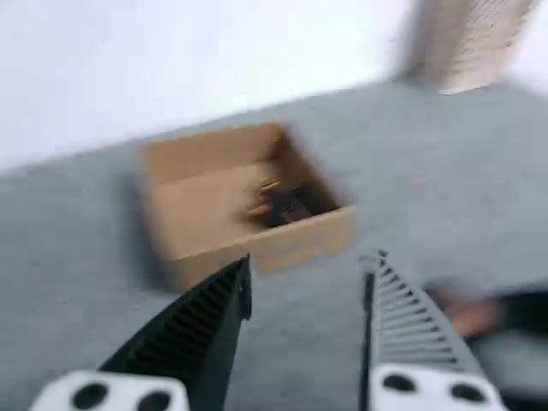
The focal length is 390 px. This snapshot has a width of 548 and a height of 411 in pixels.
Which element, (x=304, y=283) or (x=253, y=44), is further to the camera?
(x=253, y=44)

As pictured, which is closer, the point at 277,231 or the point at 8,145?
the point at 277,231

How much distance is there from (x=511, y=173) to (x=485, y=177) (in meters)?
0.033

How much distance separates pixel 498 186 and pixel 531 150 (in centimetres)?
9.5

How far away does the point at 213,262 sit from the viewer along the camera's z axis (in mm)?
298

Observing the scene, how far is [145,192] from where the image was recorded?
15.32 inches

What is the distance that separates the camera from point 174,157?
1.282 feet

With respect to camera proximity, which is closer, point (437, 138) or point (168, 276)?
point (168, 276)

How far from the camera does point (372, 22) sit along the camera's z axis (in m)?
0.536

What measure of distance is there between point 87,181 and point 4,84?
0.400 feet

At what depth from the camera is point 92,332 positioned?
0.285 meters

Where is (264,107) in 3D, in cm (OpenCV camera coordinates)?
(-1.5, -13.0, 51.6)

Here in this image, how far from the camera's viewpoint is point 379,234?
0.353 meters

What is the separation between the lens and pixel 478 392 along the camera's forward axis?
2.80 inches

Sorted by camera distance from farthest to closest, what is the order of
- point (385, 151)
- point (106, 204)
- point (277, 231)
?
point (385, 151), point (106, 204), point (277, 231)

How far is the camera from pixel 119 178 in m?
0.404

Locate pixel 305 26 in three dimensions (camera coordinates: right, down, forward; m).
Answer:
(0.039, -0.227, 0.494)

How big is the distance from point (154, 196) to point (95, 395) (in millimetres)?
322

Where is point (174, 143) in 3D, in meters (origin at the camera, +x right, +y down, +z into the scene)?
(-0.099, -0.060, 0.381)

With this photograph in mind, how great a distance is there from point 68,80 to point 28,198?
12.9cm

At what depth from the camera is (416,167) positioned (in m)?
0.427

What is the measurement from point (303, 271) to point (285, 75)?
305 millimetres

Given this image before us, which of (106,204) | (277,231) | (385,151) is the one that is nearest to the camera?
(277,231)
